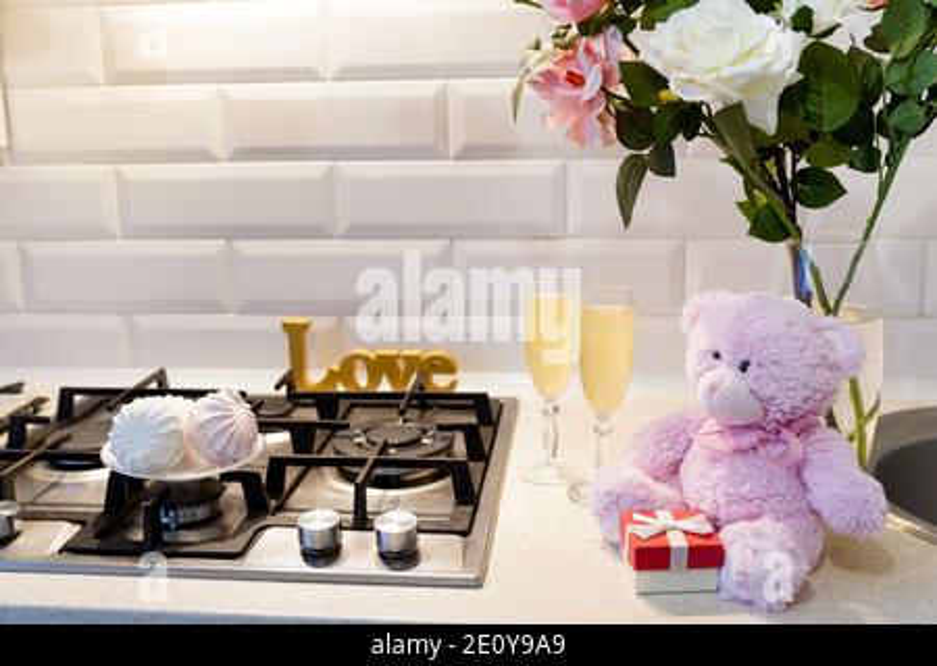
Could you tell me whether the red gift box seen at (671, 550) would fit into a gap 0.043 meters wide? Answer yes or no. no
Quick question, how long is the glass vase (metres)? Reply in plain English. Roughly 0.23 meters at its longest.
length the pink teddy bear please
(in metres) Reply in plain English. 0.29 meters, roughly.
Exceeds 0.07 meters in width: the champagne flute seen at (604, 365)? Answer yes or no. no
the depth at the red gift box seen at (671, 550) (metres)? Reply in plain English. The depth is 1.29 meters.
